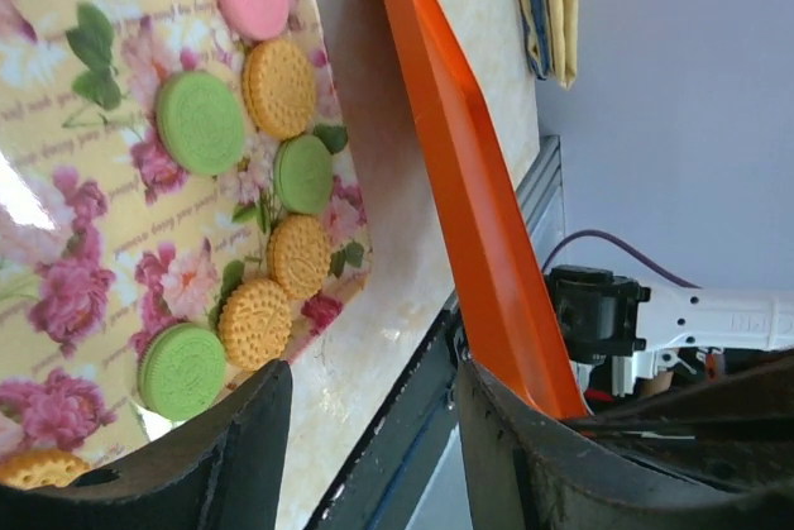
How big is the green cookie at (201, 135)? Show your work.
True size ≈ 4.4 cm
Edge pixels: (201, 72), (201, 173)
Size in the image = 173 - 72 = 101 px
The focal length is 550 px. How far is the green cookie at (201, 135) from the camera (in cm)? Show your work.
Depth = focal length · true size / size in the image = 550 · 4.4 / 101 = 24.0 cm
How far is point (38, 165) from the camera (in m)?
0.19
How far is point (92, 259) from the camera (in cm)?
21.2
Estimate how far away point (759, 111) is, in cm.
62.7
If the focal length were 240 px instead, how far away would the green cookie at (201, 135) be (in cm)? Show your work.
Depth = focal length · true size / size in the image = 240 · 4.4 / 101 = 10.5 cm
